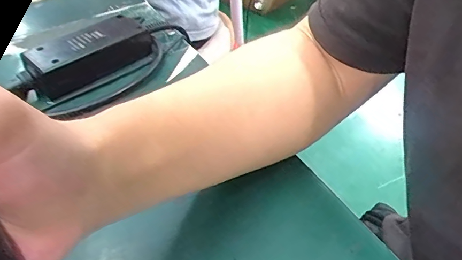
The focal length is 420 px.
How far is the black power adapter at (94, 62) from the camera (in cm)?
41.6
